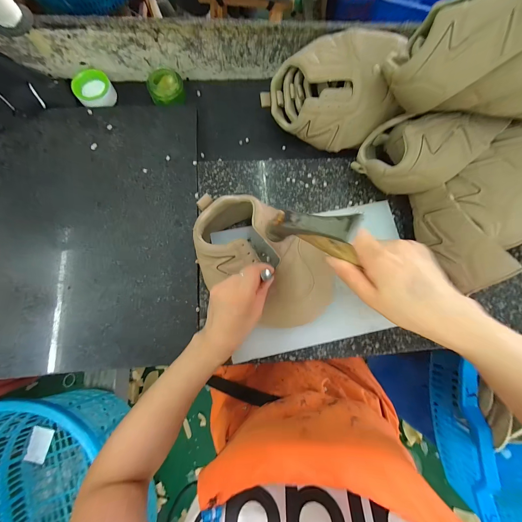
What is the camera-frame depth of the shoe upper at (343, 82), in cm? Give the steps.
Edge pixels: (261, 106), (400, 107)
Real size across the line of sight: about 24.1 cm
Size in pixels = sqrt((400 - 261)^2 + (107 - 106)^2) = 139 px
Focal length: about 240 px
Distance from the camera = focal length * real size / size in pixels = 240 * 24.1 / 139 = 41.6 cm
